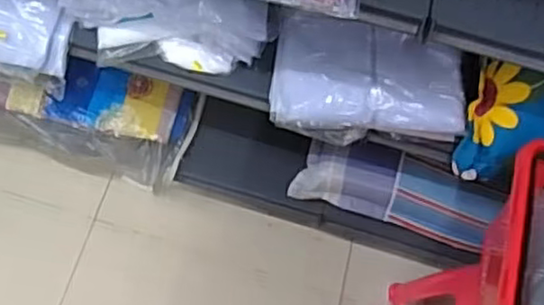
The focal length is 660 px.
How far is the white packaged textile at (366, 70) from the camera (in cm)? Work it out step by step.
Edges: (273, 69), (464, 99)
Physical size ≈ 33.6 cm
Size in the image = √((464 − 273)² + (99 − 69)²) = 193 px
Distance from the camera = focal length × physical size ÷ size in the image = 660 × 33.6 ÷ 193 = 114.9 cm
